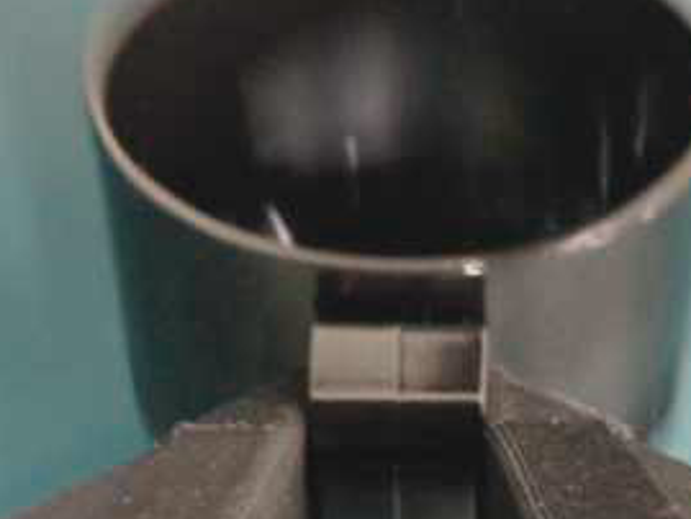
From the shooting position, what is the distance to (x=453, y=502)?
131 mm

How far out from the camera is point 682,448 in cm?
24.7

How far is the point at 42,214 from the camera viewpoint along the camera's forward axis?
0.852 ft

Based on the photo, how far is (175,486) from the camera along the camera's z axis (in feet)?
0.391

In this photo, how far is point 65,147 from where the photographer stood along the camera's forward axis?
0.266 m

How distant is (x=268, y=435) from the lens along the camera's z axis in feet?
0.405
